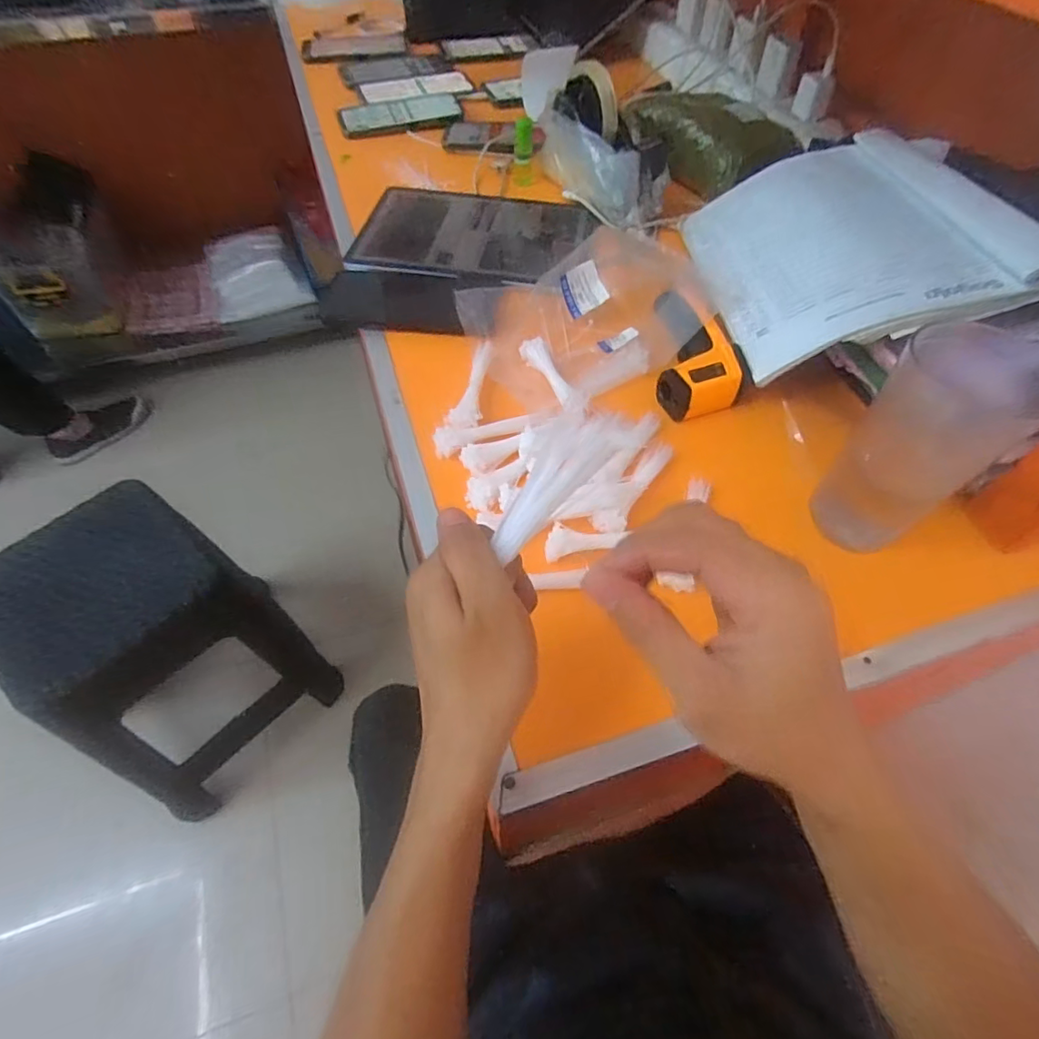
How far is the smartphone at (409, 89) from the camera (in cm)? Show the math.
Opposite edges: (359, 92), (470, 81)
True span parallel to the image plane ~ 16.2 cm
Apparent span = sqrt((470 - 359)**2 + (92 - 81)**2) = 112 px
Focal length ~ 560 px
Distance from the camera = focal length * true span / apparent span = 560 * 16.2 / 112 = 81.0 cm
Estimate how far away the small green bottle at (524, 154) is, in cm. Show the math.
Opposite edges: (524, 114), (523, 185)
True span parallel to the image plane ~ 8.5 cm
Apparent span = sqrt((524 - 523)**2 + (185 - 114)**2) = 71 px
Distance from the camera = focal length * true span / apparent span = 560 * 8.5 / 71 = 67.0 cm
